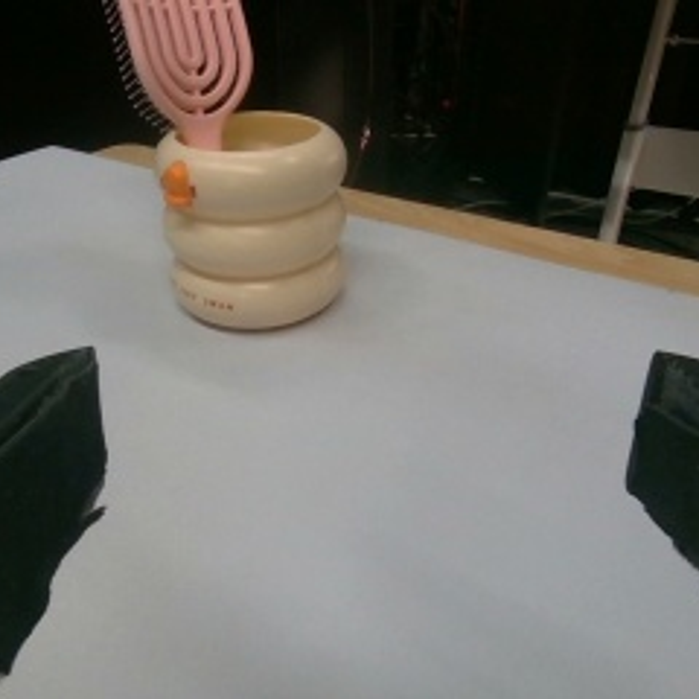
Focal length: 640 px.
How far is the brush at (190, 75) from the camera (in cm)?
32.9
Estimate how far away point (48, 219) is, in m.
0.504
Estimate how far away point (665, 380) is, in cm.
8.1
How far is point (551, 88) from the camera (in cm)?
158.2
